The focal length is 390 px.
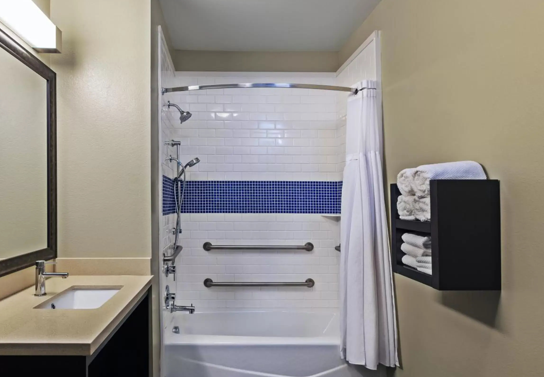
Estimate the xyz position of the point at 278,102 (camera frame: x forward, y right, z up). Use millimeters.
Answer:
(3490, 55, 765)

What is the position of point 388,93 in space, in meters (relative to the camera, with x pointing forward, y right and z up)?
(2.52, 0.73, 0.60)

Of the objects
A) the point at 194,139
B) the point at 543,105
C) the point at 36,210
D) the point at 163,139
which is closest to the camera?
the point at 543,105

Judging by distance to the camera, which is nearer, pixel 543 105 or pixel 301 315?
pixel 543 105

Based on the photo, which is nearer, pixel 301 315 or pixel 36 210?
pixel 36 210

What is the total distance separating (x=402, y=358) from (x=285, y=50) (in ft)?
8.52

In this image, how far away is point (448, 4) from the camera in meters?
1.86

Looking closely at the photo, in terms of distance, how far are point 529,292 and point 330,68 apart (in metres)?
2.63

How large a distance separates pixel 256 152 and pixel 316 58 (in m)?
1.01

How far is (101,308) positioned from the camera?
1.50 metres

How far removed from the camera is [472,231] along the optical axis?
1519 millimetres

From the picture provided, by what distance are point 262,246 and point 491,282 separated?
6.92 ft

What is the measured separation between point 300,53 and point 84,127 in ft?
6.89

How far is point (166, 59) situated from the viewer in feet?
8.85

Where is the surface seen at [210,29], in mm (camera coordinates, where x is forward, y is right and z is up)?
(3012, -475, 1224)

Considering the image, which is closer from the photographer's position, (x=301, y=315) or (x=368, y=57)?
(x=368, y=57)

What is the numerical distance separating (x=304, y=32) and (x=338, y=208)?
58.9 inches

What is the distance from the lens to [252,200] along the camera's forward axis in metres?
3.46

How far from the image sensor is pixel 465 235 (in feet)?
4.98

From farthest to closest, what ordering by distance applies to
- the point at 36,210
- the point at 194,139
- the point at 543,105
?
1. the point at 194,139
2. the point at 36,210
3. the point at 543,105

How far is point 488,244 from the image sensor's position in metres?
1.52

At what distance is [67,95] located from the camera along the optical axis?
2130 millimetres

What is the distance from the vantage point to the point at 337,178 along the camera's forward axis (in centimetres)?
350
